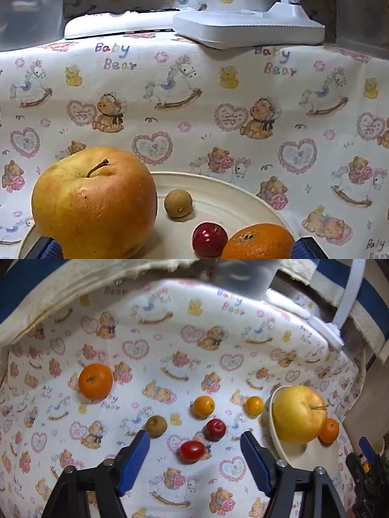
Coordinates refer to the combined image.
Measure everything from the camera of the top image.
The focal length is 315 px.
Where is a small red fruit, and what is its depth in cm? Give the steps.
Location: (209, 239)
Endpoints: (200, 257), (216, 223)
Span in the image = √((216 - 200)² + (257 - 223)²) = 38 px
True span ≈ 2.7 cm
Distance = focal length · true span / span in the image = 315 · 2.7 / 38 = 22.4 cm
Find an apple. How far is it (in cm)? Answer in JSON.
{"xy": [93, 207], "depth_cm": 17.0}
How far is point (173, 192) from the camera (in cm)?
26.2
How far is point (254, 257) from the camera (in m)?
0.17
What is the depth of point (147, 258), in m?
0.22
